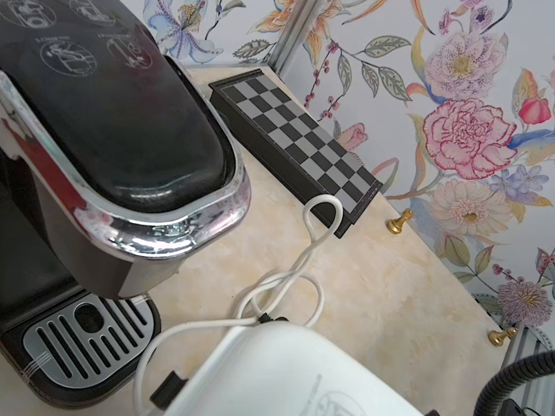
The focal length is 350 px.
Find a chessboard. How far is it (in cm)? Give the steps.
Pixel: (270, 124)
Endpoints: (224, 79), (363, 211)
Apparent size = √((363 − 224)² + (211 − 79)²) = 192 px
Real size ≈ 31.3 cm
Depth = focal length × real size / apparent size = 350 × 31.3 / 192 = 57.1 cm
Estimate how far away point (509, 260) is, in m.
0.667
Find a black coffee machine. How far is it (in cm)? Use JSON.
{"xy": [88, 174], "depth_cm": 13.7}
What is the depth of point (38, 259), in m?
0.254
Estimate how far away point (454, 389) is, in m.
0.500
